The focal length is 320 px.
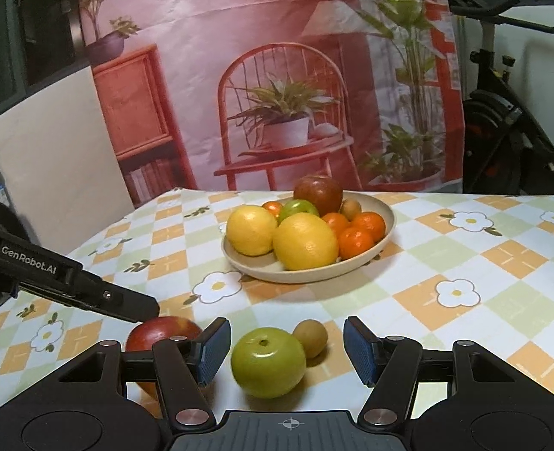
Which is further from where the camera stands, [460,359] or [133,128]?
[133,128]

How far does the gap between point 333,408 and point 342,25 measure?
103.3cm

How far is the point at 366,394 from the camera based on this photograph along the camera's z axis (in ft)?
0.572

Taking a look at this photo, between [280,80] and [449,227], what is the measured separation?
0.737m

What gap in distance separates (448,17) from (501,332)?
122.1 centimetres

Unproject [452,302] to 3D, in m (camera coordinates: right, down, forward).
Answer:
(0.141, 0.060, 0.225)

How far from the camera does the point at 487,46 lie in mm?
882

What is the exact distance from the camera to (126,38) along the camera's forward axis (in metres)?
0.734

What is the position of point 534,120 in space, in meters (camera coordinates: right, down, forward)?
(0.907, -0.398, 0.818)

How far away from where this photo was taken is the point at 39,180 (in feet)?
3.502

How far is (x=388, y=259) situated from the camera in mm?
304

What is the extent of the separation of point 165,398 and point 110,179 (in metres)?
1.302

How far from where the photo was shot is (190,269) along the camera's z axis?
0.373 metres

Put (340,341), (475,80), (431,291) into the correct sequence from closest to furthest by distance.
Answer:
(340,341) < (431,291) < (475,80)

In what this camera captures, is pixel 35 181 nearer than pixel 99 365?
No

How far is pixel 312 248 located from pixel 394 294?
82mm

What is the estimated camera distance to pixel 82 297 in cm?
15.5

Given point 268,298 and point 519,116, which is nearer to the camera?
point 268,298

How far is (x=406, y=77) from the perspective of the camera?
96.7cm

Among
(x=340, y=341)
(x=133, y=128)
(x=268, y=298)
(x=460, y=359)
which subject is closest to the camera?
(x=460, y=359)

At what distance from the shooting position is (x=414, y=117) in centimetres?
102.7

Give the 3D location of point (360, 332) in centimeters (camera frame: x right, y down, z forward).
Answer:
(3.0, 3.8, 10.8)

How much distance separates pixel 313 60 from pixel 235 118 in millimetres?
300
